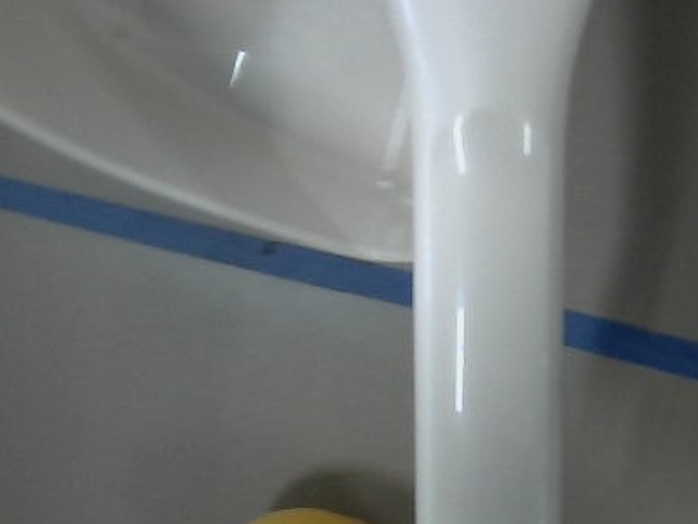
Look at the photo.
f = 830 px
depth to pixel column 274, row 274 (centimeters): 22.9
depth to pixel column 112, row 438 (centimeters): 26.2
pixel column 317, row 523 distance from lens (centimeters): 23.0
Euclidean pixel column 303, row 96–pixel column 274, row 274 (centimeters): 4.9
pixel column 303, row 96 camera depth (centimeters): 21.0
3D dist pixel column 423, row 83 to pixel column 112, row 438 (centimeters): 17.6
pixel column 234, row 323 distance from pixel column 317, row 523 (centimeters): 6.0
camera-to-pixel column 423, row 83 distance (centimeters): 13.1
